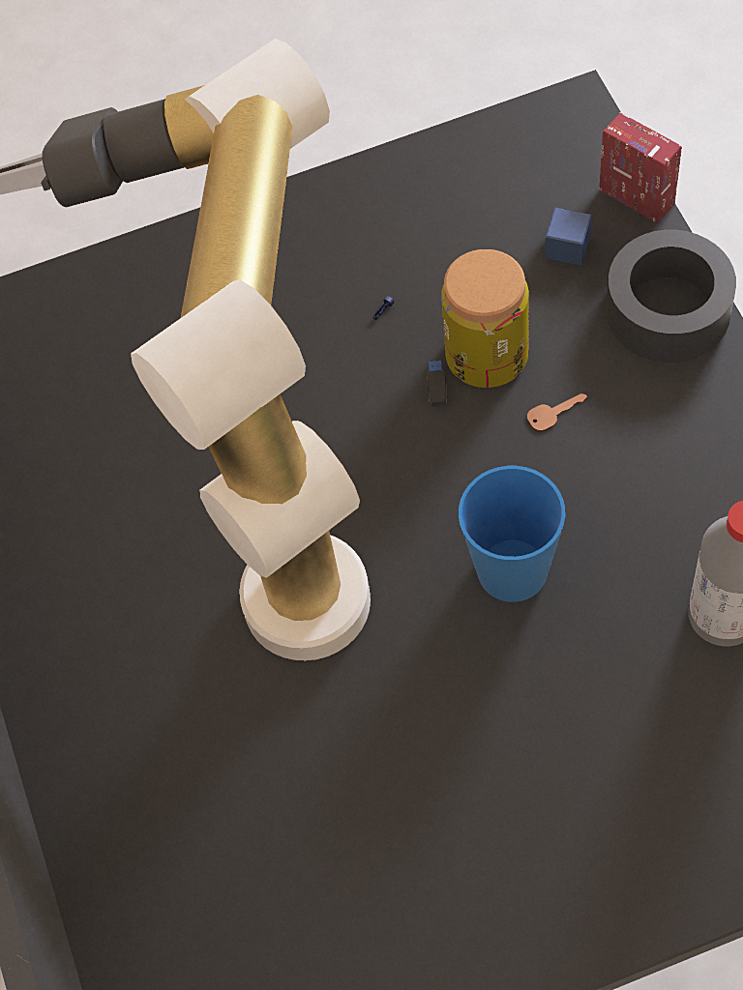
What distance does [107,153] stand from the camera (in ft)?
4.730

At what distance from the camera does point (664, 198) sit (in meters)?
1.622

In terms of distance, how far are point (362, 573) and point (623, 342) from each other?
1.114ft

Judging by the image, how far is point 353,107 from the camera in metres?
2.754

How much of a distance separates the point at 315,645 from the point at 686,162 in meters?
1.471

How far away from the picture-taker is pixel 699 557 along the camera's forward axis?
1.360 m

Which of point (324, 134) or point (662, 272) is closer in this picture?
point (662, 272)

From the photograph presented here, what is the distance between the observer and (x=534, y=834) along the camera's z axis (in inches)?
54.19

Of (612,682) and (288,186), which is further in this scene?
(288,186)

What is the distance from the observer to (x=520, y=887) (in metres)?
1.357

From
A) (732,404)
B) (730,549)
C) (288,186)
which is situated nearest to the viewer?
(730,549)

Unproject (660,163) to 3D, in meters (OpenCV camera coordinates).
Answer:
(0.264, -0.303, 1.574)

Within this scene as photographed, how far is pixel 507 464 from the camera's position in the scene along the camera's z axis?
1.538m

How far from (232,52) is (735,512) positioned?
177.0 centimetres

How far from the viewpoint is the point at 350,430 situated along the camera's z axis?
1567 millimetres

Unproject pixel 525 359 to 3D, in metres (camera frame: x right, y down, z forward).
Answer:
(0.141, -0.124, 1.571)

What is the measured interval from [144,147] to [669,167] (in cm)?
48.8
